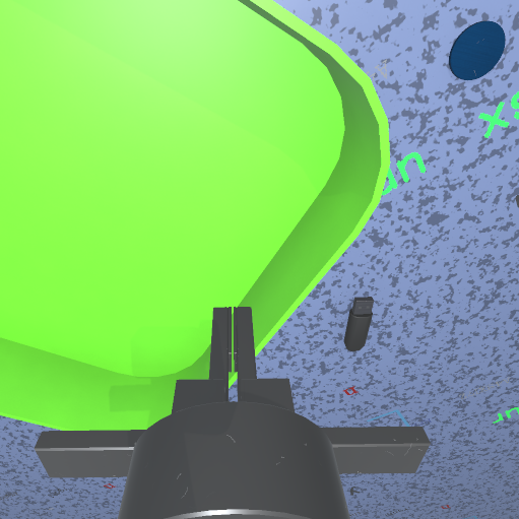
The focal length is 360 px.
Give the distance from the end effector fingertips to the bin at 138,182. About 9.0 centimetres
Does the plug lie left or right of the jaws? Right
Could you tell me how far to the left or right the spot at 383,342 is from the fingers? Right by 11.5 centimetres
